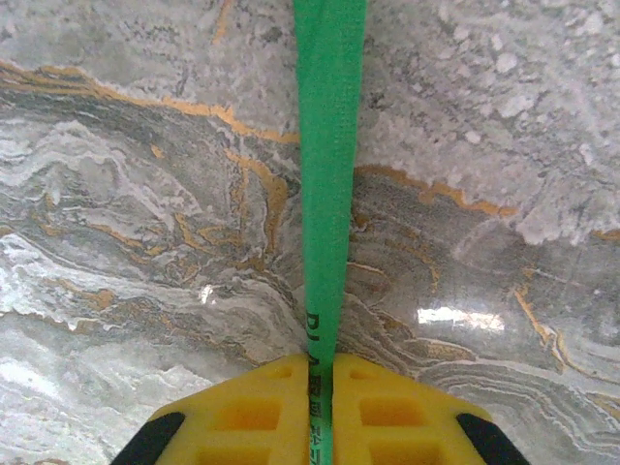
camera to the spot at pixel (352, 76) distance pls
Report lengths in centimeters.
6.6
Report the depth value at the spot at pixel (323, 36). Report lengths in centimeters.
6.4
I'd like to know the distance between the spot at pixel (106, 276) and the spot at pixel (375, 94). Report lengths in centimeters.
7.1
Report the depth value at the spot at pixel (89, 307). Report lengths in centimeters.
9.1
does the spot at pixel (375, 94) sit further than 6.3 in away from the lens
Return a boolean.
False
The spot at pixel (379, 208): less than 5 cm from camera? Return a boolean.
False
